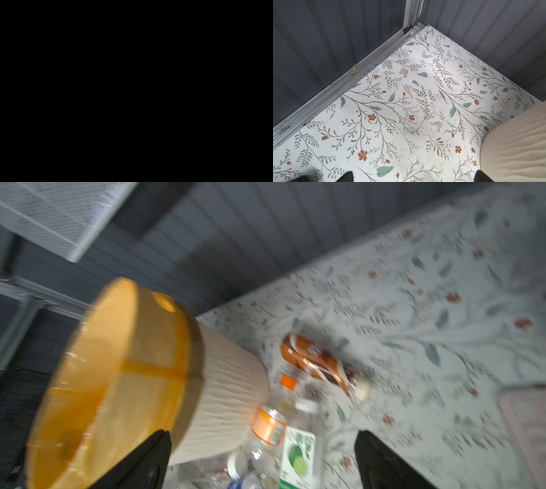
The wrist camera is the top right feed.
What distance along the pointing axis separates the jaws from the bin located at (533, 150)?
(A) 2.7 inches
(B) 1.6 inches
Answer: (A) 2.7 inches
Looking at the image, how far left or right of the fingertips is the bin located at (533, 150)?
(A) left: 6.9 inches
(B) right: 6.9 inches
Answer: (B) right: 6.9 inches
